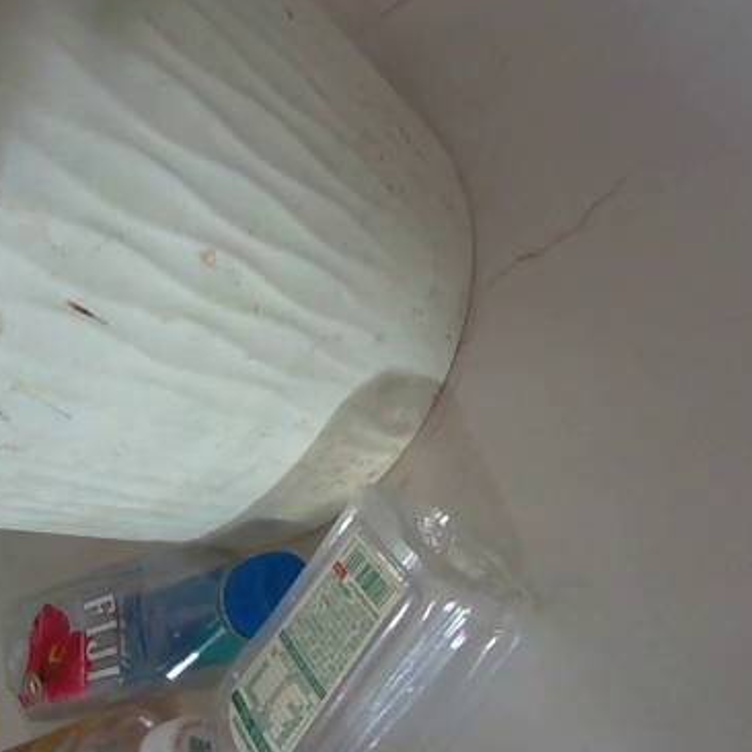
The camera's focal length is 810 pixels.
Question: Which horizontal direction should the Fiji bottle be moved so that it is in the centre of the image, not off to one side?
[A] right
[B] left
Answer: A

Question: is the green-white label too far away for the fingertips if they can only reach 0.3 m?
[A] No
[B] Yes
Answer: A

